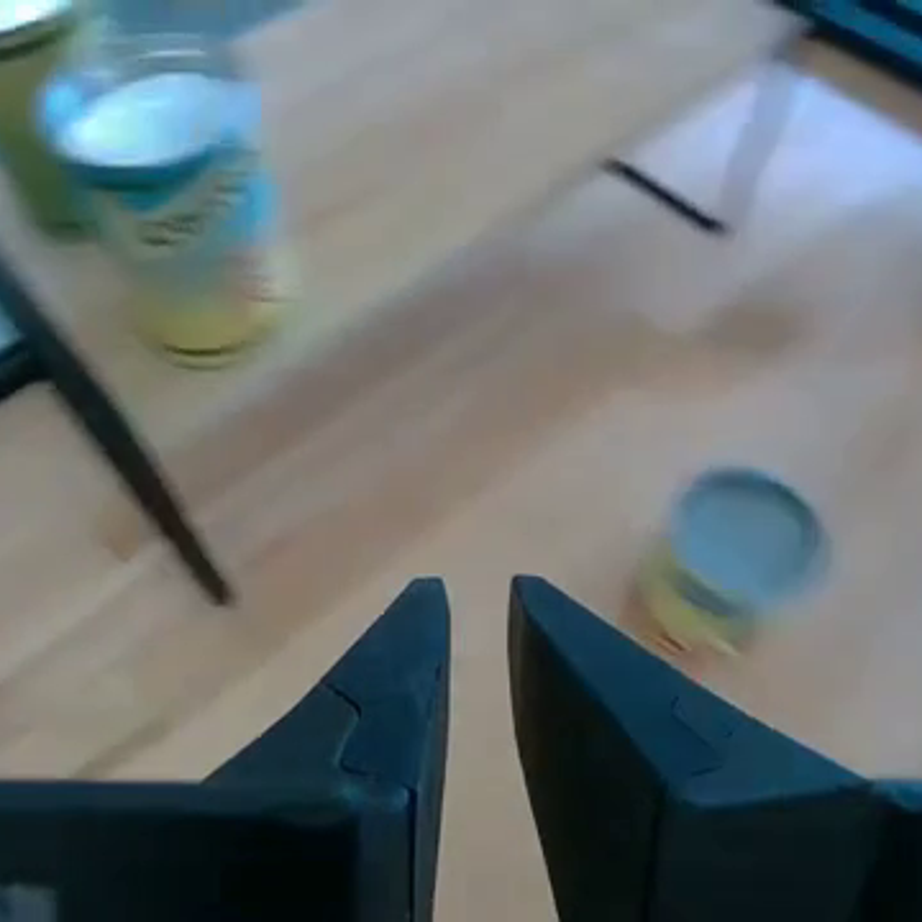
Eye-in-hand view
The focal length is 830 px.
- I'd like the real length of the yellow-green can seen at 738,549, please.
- roughly 8 centimeters
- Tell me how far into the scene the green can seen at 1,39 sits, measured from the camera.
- roughly 29 centimeters
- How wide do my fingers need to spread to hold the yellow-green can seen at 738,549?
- roughly 6 centimeters
